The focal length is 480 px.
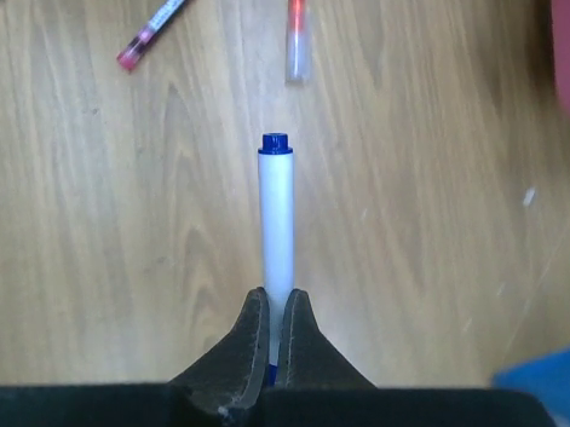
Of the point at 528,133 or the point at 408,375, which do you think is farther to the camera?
the point at 528,133

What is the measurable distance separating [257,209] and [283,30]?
0.382 ft

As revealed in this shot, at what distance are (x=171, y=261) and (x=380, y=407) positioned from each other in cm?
26.6

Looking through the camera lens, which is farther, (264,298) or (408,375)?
(408,375)

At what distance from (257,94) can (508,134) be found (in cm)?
16.9

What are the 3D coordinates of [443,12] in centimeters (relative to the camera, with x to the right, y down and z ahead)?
(10.6, -13.4, 32.0)

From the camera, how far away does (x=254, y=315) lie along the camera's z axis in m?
0.119

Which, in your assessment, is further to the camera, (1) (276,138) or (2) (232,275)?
(2) (232,275)

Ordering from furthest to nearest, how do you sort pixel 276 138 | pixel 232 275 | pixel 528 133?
pixel 528 133 > pixel 232 275 > pixel 276 138

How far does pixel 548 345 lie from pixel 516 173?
0.116 metres

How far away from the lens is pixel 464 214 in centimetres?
30.6

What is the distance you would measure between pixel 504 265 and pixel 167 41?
0.846ft

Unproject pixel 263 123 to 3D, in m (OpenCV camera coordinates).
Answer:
(-0.013, -0.056, 0.301)

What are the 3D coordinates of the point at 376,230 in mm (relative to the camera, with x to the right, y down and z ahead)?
(58, 11, 300)

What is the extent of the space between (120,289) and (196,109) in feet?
0.389

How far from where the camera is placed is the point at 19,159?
11.28 inches

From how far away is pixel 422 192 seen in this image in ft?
1.002

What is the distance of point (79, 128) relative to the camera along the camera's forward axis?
0.291m

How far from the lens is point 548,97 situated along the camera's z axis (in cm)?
32.0

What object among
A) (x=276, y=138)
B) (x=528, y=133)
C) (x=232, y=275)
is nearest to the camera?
(x=276, y=138)

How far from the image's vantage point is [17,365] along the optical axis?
27.4 cm

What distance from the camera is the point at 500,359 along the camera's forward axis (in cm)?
29.8

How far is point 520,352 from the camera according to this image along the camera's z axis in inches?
11.80
